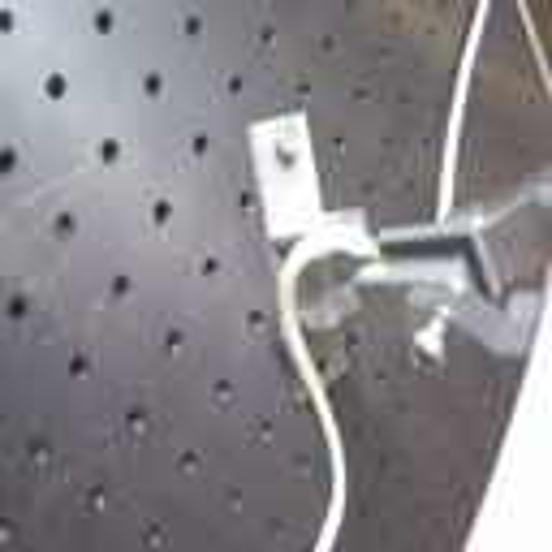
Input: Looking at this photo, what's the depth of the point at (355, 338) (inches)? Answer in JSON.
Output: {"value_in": 8.3}
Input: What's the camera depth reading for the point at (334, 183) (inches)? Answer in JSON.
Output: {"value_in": 7.8}
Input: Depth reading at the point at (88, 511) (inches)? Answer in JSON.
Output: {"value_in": 5.3}
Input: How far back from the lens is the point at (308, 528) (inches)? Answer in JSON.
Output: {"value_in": 7.6}
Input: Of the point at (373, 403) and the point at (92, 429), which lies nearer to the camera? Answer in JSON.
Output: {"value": "point at (92, 429)"}
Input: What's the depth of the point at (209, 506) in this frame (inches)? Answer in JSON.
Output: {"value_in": 6.4}
